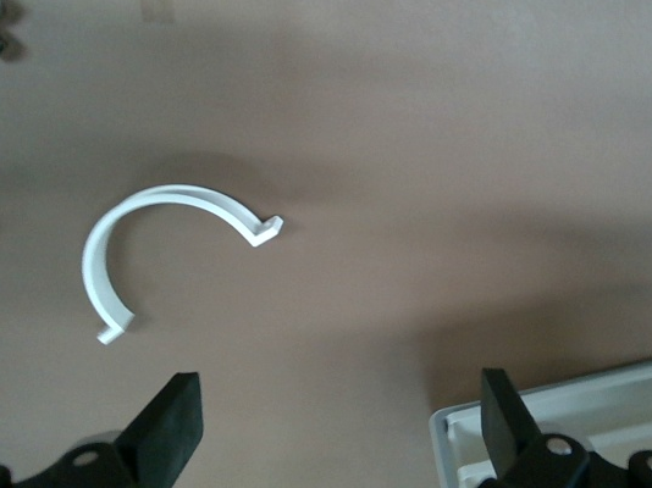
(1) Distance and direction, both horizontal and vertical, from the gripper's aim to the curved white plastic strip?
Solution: The offset is 89 millimeters left and 16 millimeters up.
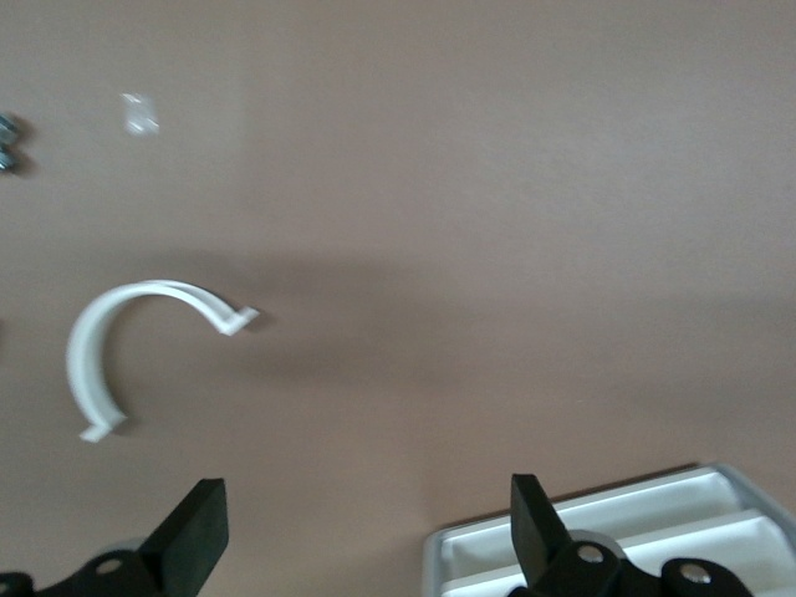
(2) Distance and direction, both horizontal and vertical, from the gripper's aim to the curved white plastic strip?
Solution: The offset is 273 millimeters left and 7 millimeters up.
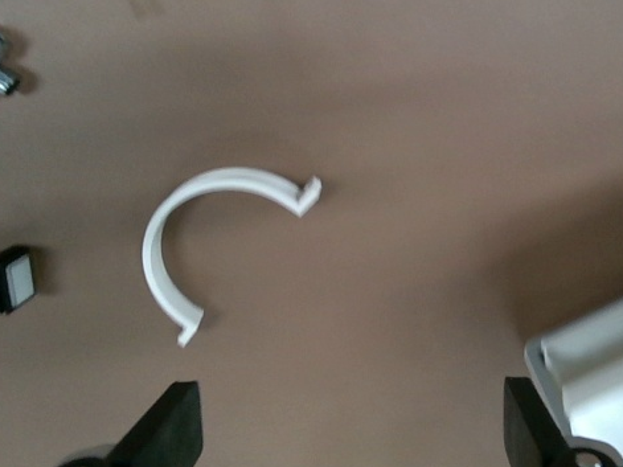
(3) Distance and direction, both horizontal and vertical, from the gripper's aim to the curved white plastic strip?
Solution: The offset is 66 millimeters left and 36 millimeters up.
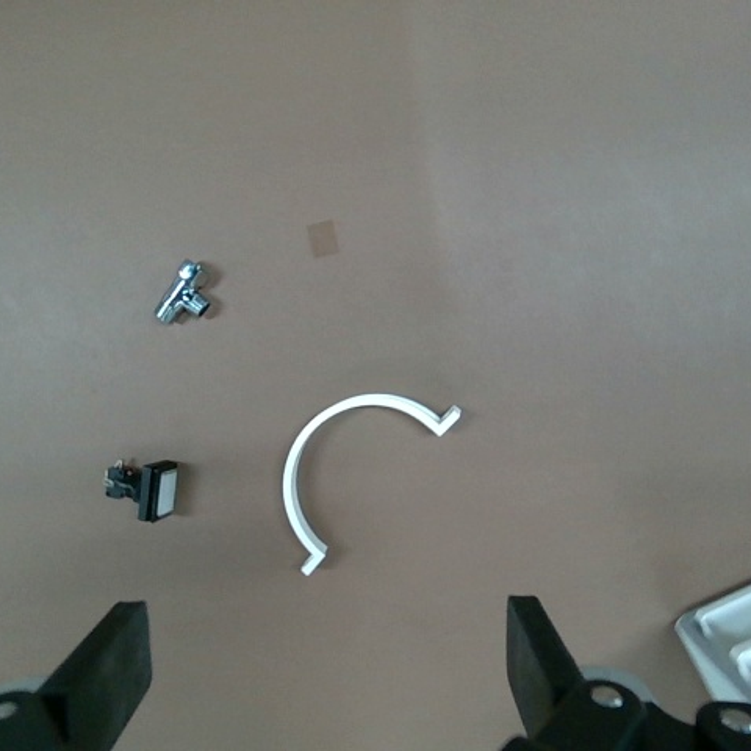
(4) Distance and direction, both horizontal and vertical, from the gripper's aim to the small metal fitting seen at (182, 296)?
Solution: The offset is 154 millimeters left and 105 millimeters up.
